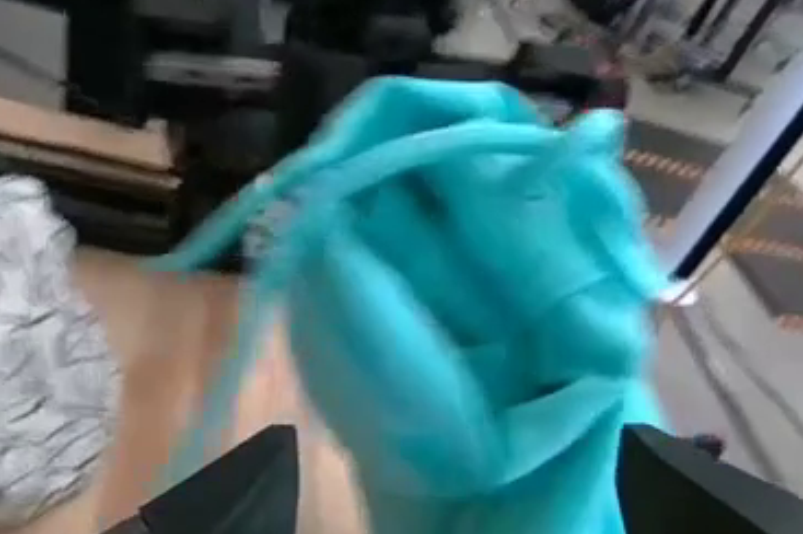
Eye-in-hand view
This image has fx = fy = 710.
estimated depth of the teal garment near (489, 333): 0.16 m
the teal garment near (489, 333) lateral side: right
